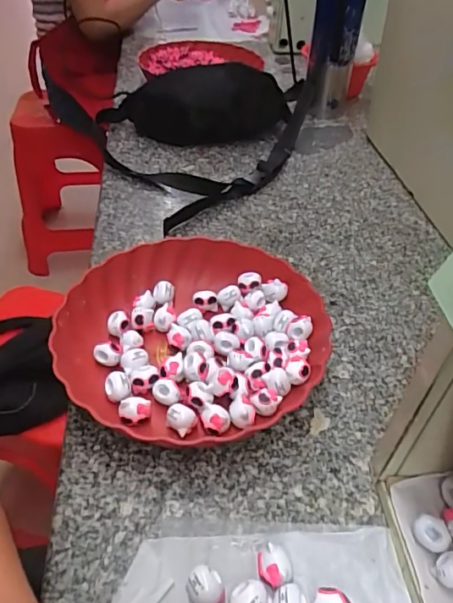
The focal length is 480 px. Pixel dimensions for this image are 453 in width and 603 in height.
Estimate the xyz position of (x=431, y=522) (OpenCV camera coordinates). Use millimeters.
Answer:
(139, 150, 320)

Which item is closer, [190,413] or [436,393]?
[436,393]

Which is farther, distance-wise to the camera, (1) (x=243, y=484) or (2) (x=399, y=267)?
(2) (x=399, y=267)

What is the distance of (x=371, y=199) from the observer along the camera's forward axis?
27.37 inches

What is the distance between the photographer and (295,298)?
484 millimetres

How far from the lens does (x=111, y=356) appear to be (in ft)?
1.468

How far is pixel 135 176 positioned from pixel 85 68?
80.5cm

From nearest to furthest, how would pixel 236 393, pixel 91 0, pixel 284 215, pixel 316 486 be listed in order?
pixel 316 486 → pixel 236 393 → pixel 284 215 → pixel 91 0

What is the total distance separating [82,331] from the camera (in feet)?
1.534

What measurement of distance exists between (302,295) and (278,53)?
91.0 cm

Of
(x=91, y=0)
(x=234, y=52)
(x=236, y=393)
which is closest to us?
(x=236, y=393)

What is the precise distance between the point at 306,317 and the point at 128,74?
0.886 metres

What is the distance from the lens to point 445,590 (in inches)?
12.01

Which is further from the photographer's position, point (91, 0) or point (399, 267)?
point (91, 0)

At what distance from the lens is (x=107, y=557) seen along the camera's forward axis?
33.6 cm

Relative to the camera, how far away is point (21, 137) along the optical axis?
163.8cm

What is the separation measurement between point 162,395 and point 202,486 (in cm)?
8.5

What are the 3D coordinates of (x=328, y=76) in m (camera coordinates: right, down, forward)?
(0.180, -0.395, 0.841)

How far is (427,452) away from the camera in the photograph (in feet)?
1.095

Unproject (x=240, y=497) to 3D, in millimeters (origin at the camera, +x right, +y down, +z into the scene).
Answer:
(11, 152, 368)

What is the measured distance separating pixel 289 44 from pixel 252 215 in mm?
704

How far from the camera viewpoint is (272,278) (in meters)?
0.498

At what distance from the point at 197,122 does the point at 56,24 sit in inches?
29.80
